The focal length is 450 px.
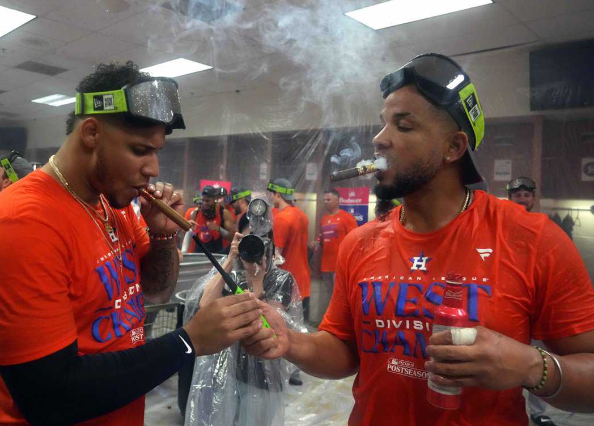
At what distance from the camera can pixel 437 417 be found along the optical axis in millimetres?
1120

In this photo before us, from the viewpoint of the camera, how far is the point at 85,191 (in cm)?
128

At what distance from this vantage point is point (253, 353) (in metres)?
1.26

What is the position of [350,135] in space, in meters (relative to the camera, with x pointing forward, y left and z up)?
(5.57, -0.66, 0.96)

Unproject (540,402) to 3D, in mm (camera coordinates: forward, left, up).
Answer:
(3492, -1851, -1442)

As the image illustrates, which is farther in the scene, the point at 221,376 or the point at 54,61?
the point at 54,61

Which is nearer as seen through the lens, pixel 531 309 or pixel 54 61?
pixel 531 309

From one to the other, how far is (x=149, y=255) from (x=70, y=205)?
52 cm

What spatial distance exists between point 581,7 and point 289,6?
2683 millimetres

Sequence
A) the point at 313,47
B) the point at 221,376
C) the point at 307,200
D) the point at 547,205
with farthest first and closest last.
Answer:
the point at 307,200, the point at 547,205, the point at 313,47, the point at 221,376

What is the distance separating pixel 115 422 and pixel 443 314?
0.90 metres

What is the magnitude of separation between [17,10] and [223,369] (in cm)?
496

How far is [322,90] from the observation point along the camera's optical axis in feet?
19.4

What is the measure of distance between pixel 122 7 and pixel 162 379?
462 centimetres

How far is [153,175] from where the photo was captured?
1.28 m

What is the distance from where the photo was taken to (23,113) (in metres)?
11.1

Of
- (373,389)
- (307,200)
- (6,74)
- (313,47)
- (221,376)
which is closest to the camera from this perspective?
(373,389)

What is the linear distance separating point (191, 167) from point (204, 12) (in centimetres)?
411

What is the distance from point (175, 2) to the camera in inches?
178

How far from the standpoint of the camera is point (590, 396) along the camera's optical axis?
1049 mm

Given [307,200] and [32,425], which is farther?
[307,200]

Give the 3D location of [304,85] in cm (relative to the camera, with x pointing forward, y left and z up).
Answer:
(662, -11, 188)

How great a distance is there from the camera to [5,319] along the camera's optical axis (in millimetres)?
938
